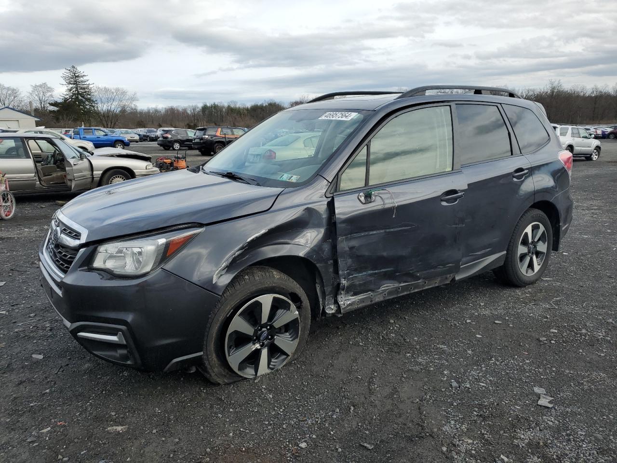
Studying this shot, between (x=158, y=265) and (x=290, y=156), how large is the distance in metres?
1.43

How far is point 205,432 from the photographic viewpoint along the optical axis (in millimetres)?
2559

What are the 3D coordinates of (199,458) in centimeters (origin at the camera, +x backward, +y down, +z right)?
(-237, 116, -55)

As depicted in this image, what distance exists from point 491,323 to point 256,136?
2.62 metres

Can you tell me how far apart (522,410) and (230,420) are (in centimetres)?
172

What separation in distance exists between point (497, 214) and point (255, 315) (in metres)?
2.39

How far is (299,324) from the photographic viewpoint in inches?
123

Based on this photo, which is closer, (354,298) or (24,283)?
(354,298)

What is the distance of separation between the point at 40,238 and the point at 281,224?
5.59 meters

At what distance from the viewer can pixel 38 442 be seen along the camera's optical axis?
2467mm

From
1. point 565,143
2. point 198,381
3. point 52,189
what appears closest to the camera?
point 198,381

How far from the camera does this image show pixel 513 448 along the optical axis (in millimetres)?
2428

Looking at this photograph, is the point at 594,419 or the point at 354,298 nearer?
the point at 594,419

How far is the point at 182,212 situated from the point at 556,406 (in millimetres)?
2504

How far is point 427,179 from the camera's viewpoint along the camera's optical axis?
3570mm

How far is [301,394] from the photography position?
2906mm

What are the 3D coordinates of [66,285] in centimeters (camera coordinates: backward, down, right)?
(-260, 30, -136)

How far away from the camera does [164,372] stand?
9.34 ft

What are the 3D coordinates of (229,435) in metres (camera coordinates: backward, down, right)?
(-2.54, 1.11, -0.43)

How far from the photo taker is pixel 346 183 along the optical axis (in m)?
3.20

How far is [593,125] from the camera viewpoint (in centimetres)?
6512

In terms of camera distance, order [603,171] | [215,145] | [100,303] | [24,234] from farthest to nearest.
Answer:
[215,145] → [603,171] → [24,234] → [100,303]

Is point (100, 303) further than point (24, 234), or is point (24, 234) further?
point (24, 234)
